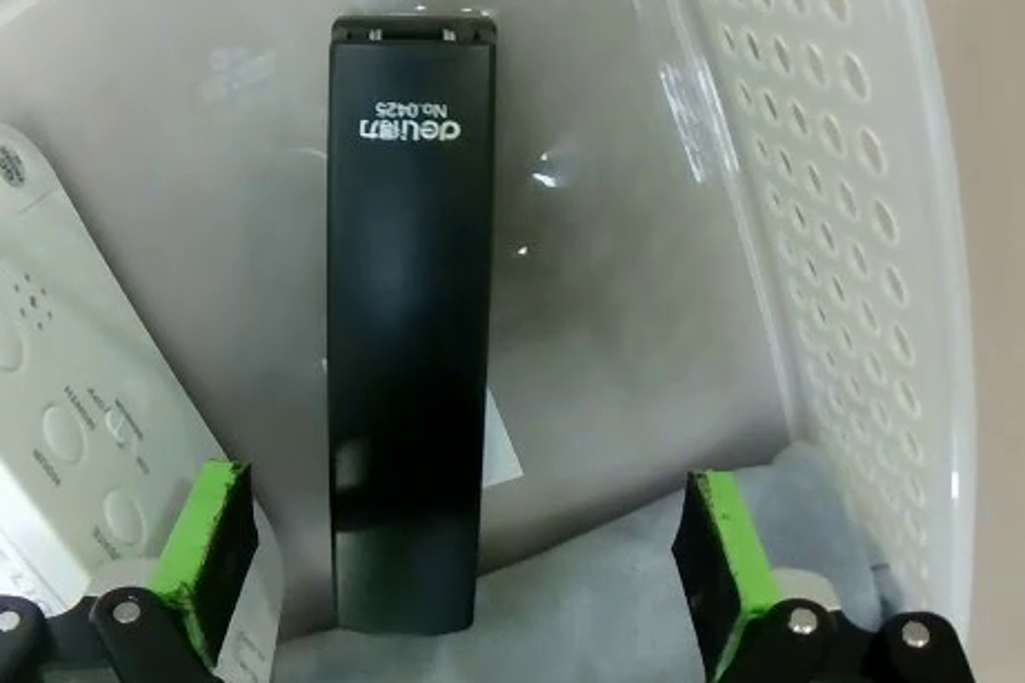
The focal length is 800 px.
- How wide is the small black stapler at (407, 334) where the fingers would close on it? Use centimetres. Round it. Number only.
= 3
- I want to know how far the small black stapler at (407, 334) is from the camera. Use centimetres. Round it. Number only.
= 14
